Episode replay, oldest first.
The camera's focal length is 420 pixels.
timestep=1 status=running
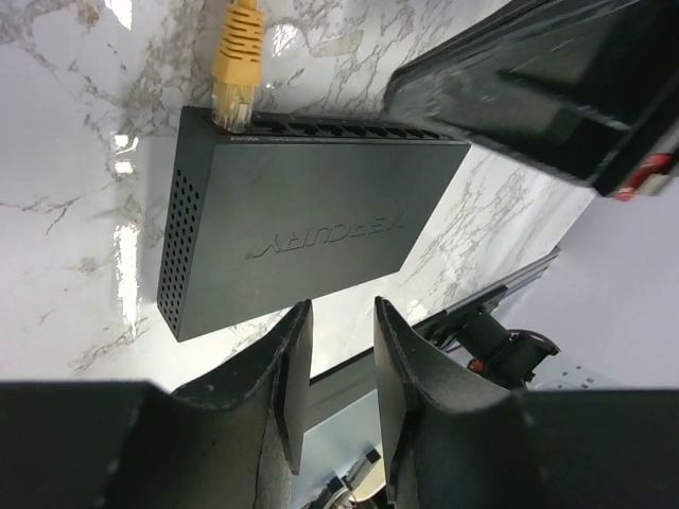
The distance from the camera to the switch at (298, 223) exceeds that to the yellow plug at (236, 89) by 5 centimetres.
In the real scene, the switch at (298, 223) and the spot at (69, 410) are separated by 15 centimetres, point to point.
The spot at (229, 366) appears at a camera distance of 9 centimetres.
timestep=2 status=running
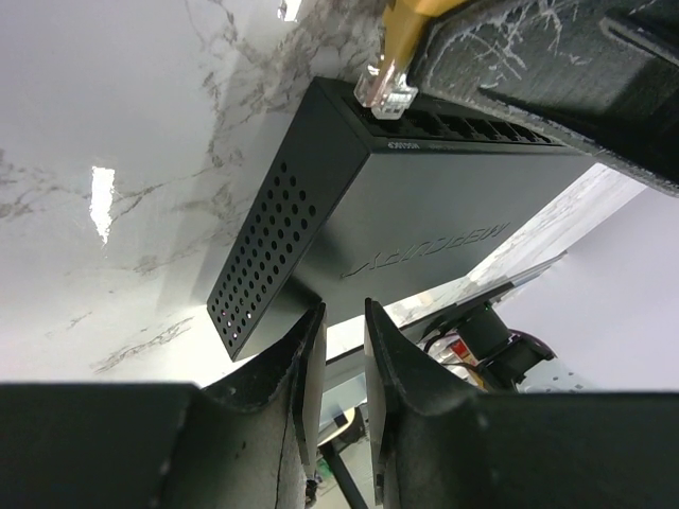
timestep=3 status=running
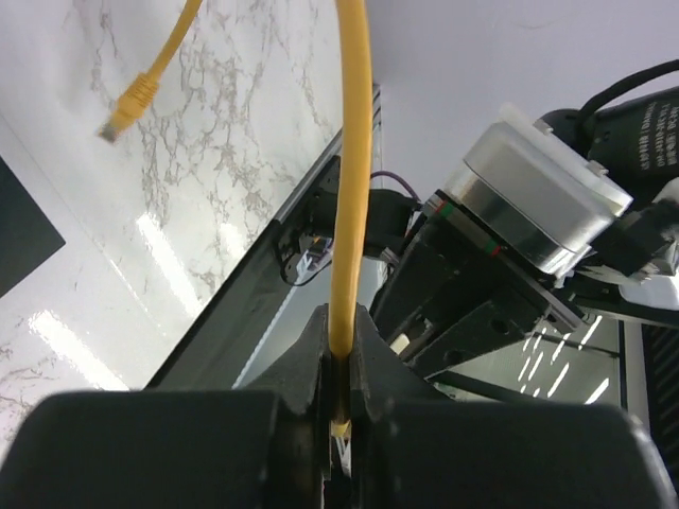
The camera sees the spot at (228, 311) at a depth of 45 centimetres.
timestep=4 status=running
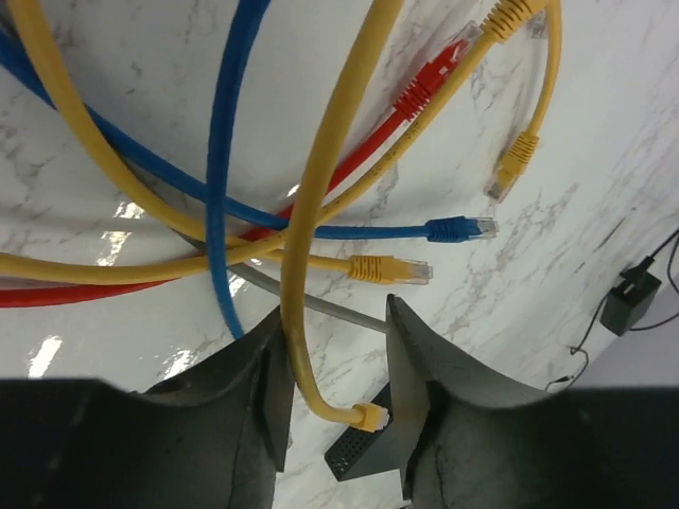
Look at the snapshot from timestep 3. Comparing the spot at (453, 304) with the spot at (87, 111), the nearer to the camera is the spot at (453, 304).
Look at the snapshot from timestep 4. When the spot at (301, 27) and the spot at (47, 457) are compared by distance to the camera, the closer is the spot at (47, 457).
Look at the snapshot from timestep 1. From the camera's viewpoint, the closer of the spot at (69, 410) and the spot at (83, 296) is the spot at (69, 410).
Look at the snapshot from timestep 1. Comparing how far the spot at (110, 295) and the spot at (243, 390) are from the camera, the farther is the spot at (110, 295).
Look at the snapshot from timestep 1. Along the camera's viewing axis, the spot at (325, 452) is 64 centimetres out.
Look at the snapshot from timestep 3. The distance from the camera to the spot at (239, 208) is 43 centimetres.
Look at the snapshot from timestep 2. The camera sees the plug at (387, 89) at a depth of 9 centimetres.
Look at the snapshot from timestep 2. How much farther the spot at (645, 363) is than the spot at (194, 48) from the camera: 65 centimetres.
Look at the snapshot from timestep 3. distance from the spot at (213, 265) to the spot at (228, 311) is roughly 6 centimetres
